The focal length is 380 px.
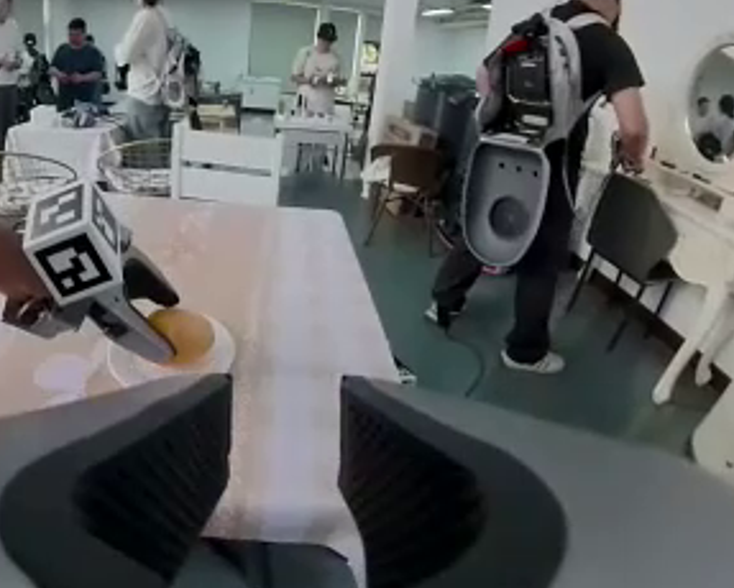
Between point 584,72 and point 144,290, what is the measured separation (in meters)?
1.356

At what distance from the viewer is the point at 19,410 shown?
1.041ft

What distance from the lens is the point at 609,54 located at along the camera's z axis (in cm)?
100.7

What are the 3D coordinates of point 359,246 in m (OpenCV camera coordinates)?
(-0.046, -0.301, 2.500)

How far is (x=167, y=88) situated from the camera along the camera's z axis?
1.701 meters

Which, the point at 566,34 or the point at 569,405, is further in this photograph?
the point at 569,405

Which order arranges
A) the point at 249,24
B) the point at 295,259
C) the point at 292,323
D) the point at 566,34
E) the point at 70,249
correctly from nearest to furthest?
the point at 70,249 → the point at 292,323 → the point at 295,259 → the point at 566,34 → the point at 249,24

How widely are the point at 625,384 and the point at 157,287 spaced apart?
6.529ft

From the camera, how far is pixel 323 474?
37.7 cm

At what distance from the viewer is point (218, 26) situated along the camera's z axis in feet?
13.385

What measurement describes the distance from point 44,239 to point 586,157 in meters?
2.739

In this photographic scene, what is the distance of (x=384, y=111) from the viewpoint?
3166mm

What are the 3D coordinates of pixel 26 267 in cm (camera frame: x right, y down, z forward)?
(-30.7, -0.7, 27.4)

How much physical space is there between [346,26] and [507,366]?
4.889 meters

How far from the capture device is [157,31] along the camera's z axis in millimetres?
1527

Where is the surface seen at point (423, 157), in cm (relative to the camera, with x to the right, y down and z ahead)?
(34.9, -78.5, 218.4)

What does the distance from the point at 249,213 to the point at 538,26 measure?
1.087 meters

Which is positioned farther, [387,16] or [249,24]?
[249,24]

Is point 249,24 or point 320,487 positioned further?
point 249,24

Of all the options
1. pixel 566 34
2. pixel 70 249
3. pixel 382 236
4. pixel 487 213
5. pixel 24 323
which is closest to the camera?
pixel 70 249

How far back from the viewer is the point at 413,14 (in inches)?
108.52

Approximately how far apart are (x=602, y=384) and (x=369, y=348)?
5.292 feet

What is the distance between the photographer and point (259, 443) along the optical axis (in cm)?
38.8
